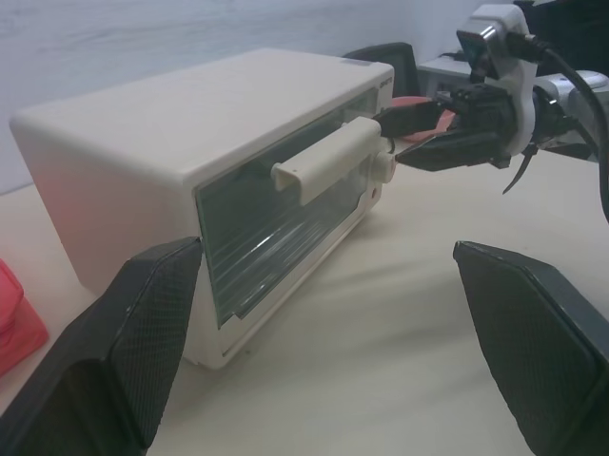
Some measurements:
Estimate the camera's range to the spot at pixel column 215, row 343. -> Approx. 26 centimetres
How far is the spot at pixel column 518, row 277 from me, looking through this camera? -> Approx. 7 centimetres
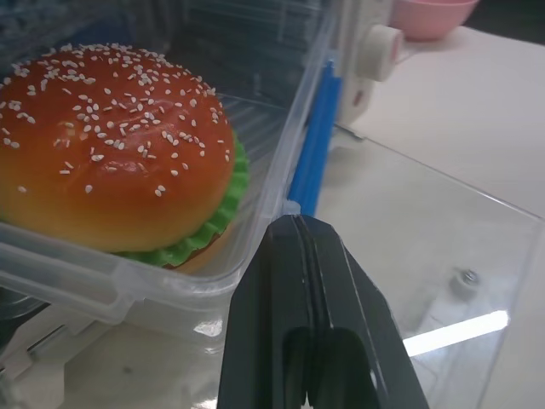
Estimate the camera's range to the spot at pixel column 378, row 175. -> Approx. 27 centimetres
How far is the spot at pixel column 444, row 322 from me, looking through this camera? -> Approx. 19 centimetres
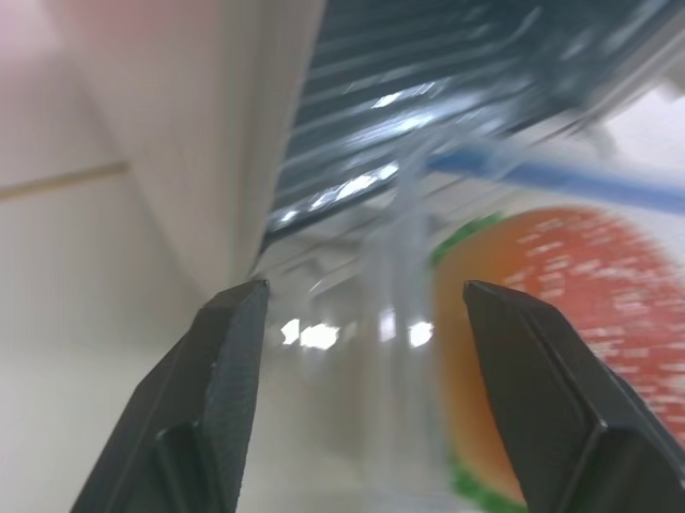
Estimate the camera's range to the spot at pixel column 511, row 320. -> Approx. 8 centimetres
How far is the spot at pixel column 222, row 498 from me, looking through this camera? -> Approx. 7 centimetres
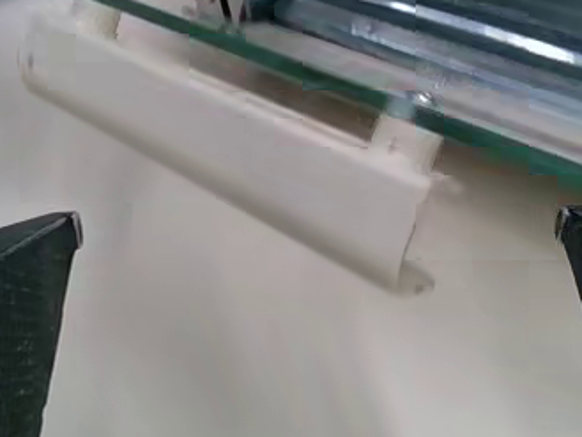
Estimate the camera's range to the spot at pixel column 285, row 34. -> Approx. 30 centimetres
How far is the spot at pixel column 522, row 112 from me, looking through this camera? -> Approx. 24 centimetres
